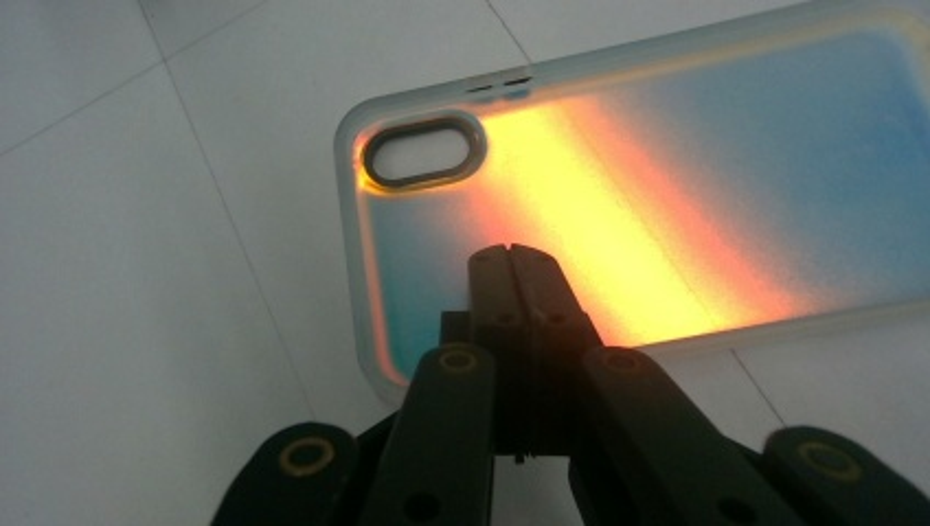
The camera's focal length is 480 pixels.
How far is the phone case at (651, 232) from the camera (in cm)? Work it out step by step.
True size: about 7.5 cm
Edge pixels: (617, 49), (671, 338)
Apparent size = sqrt((671 - 617)^2 + (338 - 49)^2) = 294 px
Distance from the camera = focal length * true size / apparent size = 480 * 7.5 / 294 = 12.2 cm
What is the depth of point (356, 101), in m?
0.132
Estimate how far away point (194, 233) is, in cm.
13.1
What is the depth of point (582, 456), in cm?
7.0
